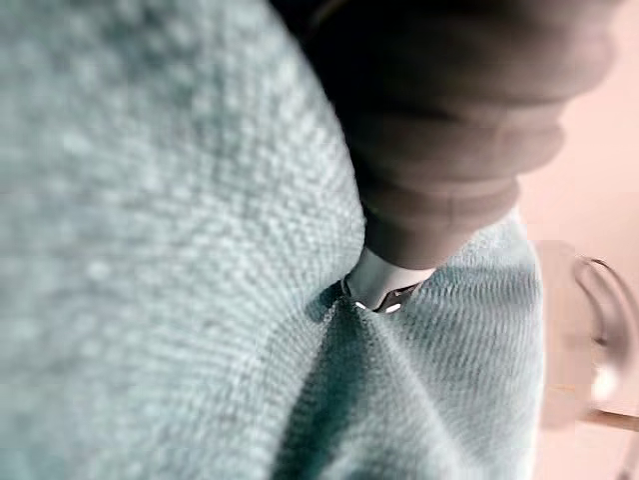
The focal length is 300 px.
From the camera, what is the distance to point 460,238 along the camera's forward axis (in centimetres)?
7.5

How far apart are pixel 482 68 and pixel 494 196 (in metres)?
0.03

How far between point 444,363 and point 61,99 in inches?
3.89

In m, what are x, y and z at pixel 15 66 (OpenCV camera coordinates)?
(-0.037, -0.022, 0.036)

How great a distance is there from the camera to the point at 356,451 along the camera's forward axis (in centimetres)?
6.9

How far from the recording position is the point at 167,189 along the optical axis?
0.05m

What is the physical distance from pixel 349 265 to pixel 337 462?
0.146 feet

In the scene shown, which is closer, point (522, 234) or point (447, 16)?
point (447, 16)

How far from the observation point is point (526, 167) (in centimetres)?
6.7

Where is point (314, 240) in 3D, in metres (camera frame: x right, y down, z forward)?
(-0.003, -0.002, 0.066)

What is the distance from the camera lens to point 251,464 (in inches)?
2.43

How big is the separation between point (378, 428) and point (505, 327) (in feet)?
0.18

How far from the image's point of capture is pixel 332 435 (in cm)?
6.9

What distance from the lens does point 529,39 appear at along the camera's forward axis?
4.8 centimetres

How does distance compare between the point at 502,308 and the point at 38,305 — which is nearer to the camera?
the point at 38,305

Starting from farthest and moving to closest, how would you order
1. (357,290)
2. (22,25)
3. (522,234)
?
1. (522,234)
2. (357,290)
3. (22,25)

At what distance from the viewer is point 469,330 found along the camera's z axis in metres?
0.09
